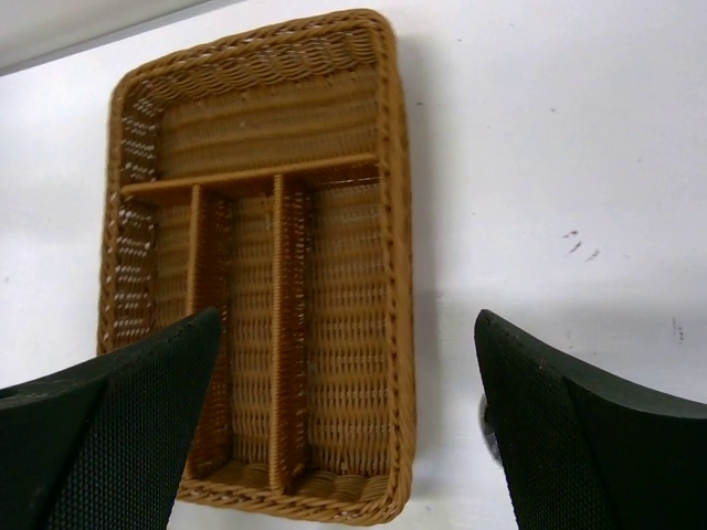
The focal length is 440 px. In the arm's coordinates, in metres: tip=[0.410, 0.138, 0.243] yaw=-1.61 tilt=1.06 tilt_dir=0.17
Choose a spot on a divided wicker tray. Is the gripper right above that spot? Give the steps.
Divided wicker tray: at (259, 193)
Spot straight below the gripper: (452, 323)
Error right in the picture ≈ -0.175 m
Error up in the picture ≈ 0.121 m
Picture right, in the arm's axes = (cos(yaw), sin(yaw)) = (cos(-1.61), sin(-1.61)) = (-0.039, -0.999)
Picture up, in the arm's axes = (-sin(yaw), cos(yaw)) = (0.999, -0.039)
Move = error right × picture right + error up × picture up = -0.175 × (-0.039, -0.999) + 0.121 × (0.999, -0.039) = (0.128, 0.170) m
Goal = tip + move = (0.410, 0.138) + (0.128, 0.170) = (0.538, 0.308) m
Distance to move = √(0.128² + 0.170²) = 0.213 m
Lined up (within 0.02 m)? 0.213 ≥ 0.02, so no
